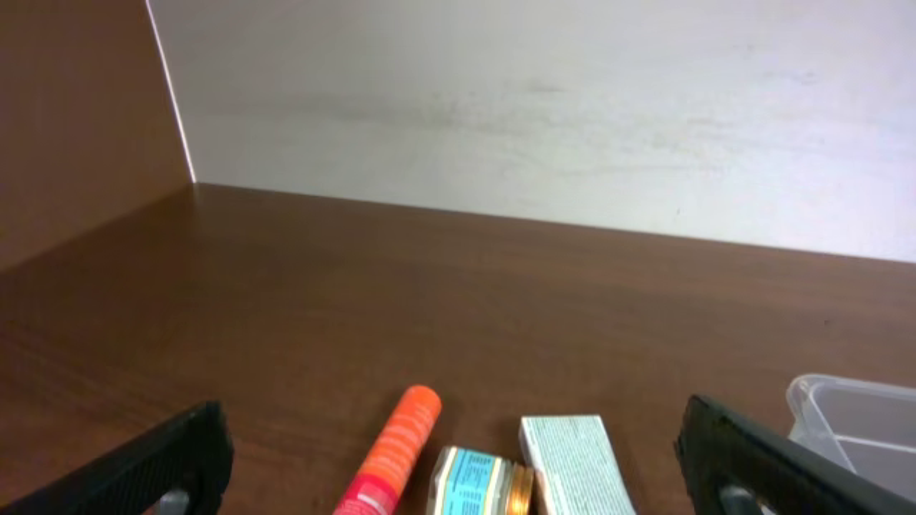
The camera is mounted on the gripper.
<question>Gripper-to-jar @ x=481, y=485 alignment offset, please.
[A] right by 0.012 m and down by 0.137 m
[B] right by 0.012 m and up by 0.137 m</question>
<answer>[A]</answer>
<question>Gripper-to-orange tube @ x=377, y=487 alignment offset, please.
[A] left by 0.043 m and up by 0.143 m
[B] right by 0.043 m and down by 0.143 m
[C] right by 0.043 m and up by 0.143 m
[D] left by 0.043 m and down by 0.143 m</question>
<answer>[D]</answer>
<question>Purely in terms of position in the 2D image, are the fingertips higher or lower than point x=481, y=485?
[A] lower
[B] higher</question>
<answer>[B]</answer>
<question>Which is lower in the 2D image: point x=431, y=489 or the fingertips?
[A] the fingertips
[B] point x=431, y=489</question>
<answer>[B]</answer>
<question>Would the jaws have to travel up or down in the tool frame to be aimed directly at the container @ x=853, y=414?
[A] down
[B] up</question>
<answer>[A]</answer>
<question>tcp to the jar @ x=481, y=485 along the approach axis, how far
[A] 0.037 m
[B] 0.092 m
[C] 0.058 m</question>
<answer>[B]</answer>
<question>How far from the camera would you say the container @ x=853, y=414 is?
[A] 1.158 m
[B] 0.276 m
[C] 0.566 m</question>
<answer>[B]</answer>
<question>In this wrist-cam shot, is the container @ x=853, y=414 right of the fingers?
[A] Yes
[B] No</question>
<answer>[A]</answer>
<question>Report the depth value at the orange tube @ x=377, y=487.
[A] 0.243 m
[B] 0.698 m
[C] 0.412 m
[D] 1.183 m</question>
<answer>[A]</answer>
